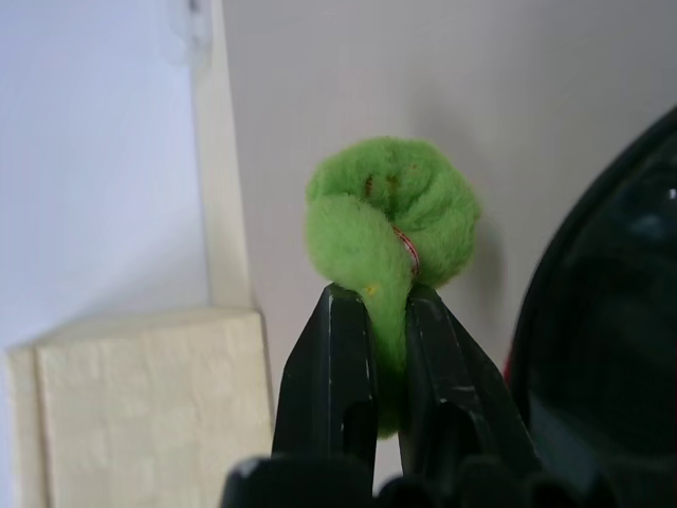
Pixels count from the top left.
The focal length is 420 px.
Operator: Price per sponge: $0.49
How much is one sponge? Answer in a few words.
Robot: $0.49 per sponge
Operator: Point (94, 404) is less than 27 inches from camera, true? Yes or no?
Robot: Yes.
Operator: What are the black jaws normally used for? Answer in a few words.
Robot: Gripping and picking things up
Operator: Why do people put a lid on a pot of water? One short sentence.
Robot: A lid keeps heat in so the water boils faster.
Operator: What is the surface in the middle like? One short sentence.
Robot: It is a plain, pale grey surface.
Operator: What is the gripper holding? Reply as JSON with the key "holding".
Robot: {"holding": "fuzzy green soft item"}
